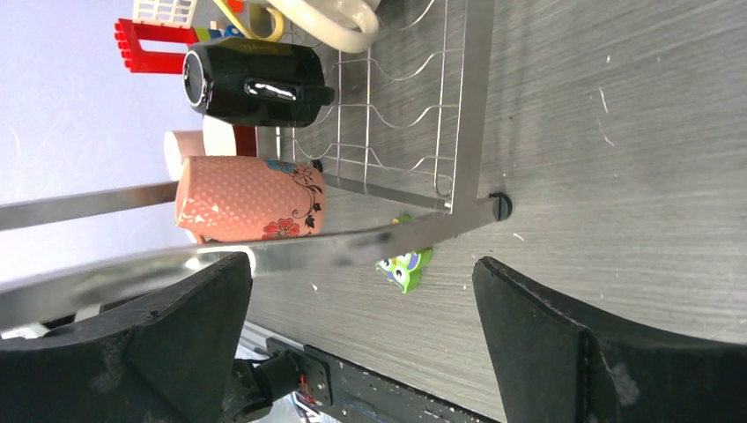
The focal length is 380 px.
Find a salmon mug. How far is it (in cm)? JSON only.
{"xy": [250, 198], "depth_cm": 28.8}
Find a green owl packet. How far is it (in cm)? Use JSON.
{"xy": [403, 266], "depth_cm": 38.5}
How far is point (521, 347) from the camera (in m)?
0.104
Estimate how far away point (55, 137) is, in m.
0.689
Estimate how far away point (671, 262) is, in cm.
23.2
